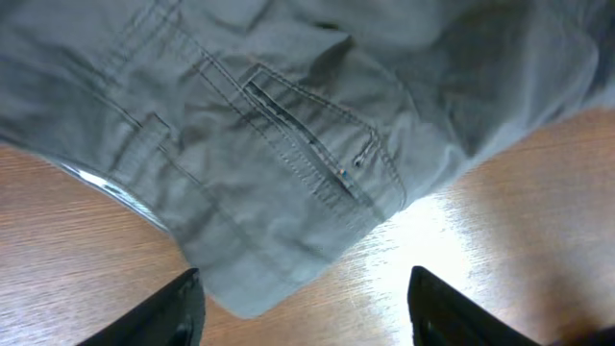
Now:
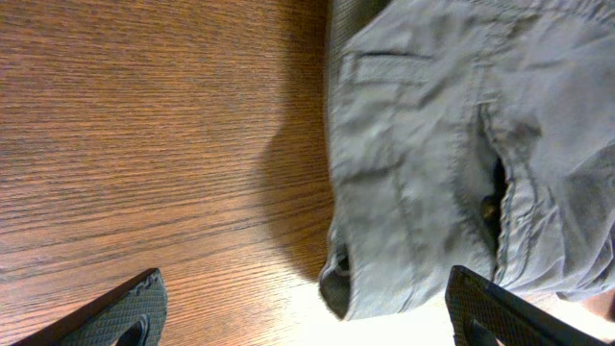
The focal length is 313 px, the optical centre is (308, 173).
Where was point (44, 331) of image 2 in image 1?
on the gripper
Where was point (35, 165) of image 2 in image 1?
out of view
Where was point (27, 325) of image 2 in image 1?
out of view
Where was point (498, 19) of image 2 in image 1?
out of view
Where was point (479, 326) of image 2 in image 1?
on the gripper
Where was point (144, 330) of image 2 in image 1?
on the gripper
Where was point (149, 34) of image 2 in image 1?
out of view
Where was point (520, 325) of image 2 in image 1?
on the gripper
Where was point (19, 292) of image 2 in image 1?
out of view
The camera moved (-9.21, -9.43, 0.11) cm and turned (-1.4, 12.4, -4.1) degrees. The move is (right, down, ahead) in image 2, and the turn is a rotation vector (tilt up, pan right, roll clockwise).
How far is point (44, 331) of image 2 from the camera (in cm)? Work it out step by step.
Same point in image 1: it moves with the camera, so can't triangulate
Estimated depth ≈ 6.0 cm
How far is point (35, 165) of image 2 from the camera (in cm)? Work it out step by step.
Same point in image 1: out of view, so can't triangulate
Estimated depth ≈ 11.3 cm
